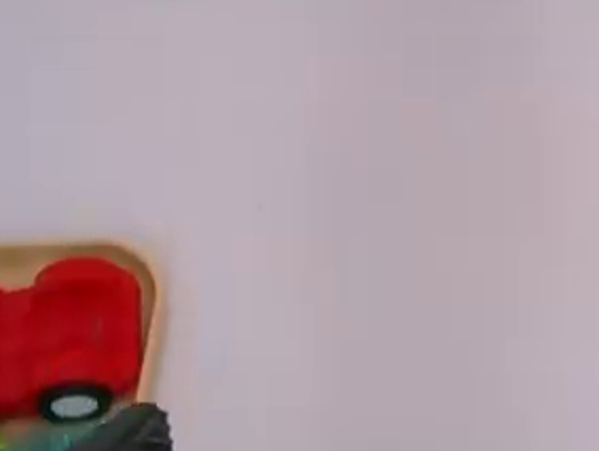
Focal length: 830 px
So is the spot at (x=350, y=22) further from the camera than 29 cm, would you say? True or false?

True

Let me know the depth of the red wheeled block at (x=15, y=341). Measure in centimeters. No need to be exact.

35 cm

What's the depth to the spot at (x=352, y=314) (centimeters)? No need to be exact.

36 cm

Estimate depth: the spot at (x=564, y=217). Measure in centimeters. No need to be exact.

38 cm

